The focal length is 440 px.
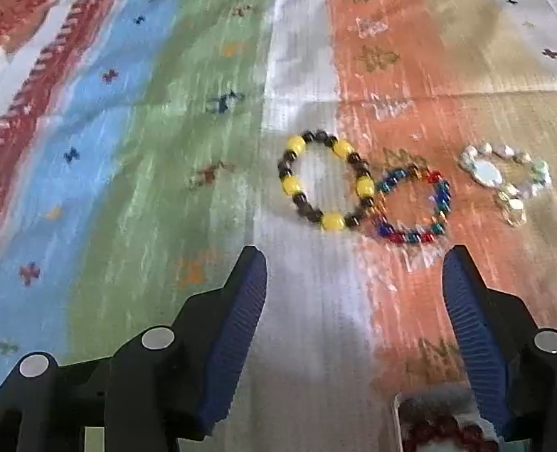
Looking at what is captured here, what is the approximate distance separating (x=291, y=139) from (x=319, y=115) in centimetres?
4.1

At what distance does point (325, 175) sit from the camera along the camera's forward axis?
1.021ft

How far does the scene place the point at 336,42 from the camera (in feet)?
1.335

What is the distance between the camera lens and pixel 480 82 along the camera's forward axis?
35.0cm

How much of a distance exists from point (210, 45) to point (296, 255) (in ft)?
0.862

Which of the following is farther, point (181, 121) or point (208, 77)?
point (208, 77)

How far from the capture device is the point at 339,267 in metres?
0.266

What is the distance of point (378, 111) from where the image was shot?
34.5cm

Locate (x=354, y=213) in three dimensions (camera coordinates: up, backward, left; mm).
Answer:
(8, -287, -50)

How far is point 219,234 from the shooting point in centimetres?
28.8

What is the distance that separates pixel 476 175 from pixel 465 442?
0.611 feet

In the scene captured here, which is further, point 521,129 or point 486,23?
point 486,23

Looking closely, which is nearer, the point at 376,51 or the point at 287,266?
the point at 287,266

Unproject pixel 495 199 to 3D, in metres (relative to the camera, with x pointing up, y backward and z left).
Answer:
(0.016, -0.283, -0.153)

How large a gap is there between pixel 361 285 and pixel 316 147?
119 mm

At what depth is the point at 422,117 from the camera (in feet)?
1.103

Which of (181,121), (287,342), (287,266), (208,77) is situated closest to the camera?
(287,342)

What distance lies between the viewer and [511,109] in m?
0.327

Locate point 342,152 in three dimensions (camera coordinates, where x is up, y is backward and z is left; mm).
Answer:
(54, -317, -47)

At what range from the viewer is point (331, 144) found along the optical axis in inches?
12.76

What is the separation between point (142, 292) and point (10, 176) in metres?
0.197

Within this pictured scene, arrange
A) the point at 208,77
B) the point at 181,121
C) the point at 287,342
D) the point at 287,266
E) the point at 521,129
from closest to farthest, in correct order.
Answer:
the point at 287,342
the point at 287,266
the point at 521,129
the point at 181,121
the point at 208,77

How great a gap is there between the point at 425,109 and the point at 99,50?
14.29 inches
